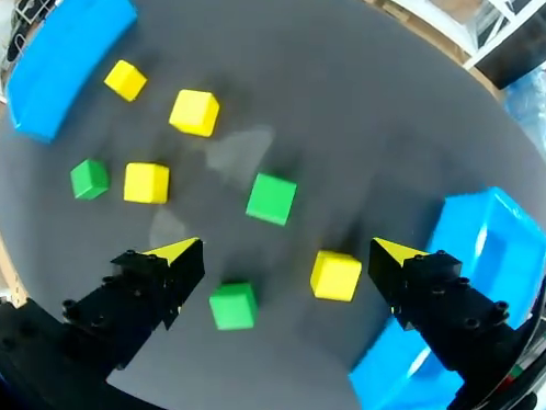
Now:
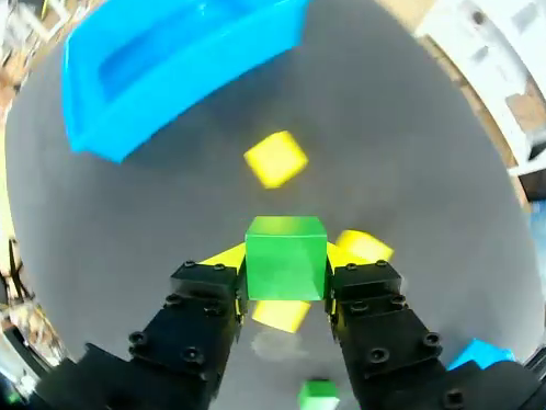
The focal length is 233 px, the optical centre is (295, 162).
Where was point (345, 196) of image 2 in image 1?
[181, 83]
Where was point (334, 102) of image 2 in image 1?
[166, 32]
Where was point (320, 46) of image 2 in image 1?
[156, 6]
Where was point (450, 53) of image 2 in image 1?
out of view
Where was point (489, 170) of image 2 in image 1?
[339, 13]
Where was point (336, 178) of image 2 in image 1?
[171, 75]
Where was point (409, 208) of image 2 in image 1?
[241, 68]
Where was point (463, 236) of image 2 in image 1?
[324, 72]
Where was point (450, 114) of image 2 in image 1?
out of view
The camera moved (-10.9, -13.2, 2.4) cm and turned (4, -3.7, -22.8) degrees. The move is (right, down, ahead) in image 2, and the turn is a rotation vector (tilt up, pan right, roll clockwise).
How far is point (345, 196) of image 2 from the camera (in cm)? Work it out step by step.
In image 1: (181, 83)
Lens distortion: too large to triangulate
Depth by eye ≈ 19.5 cm
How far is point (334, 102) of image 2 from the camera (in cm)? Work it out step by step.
In image 1: (166, 32)
Lens distortion: too large to triangulate
Depth by eye ≈ 21.3 cm
